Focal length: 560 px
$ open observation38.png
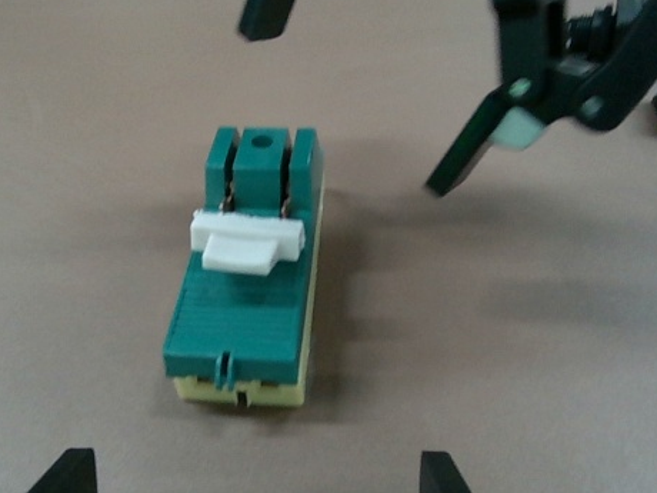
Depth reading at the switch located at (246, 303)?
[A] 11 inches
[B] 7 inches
B
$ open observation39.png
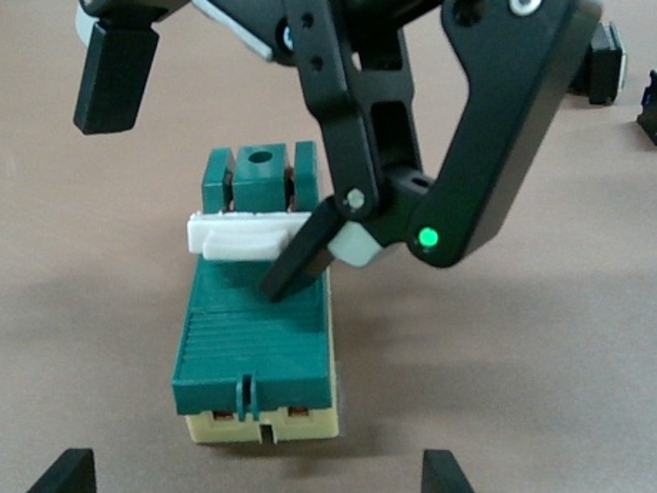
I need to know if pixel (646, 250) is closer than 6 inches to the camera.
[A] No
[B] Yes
A
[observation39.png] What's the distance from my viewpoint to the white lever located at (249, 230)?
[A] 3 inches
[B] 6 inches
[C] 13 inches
B
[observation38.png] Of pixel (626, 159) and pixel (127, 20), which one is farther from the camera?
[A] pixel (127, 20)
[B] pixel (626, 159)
A
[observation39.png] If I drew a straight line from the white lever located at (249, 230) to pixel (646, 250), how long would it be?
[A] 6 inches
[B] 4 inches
A
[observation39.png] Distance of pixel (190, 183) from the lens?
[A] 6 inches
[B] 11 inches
B
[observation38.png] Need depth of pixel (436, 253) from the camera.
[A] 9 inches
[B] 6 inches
A
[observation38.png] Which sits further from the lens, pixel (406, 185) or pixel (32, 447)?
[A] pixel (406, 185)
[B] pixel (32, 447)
A
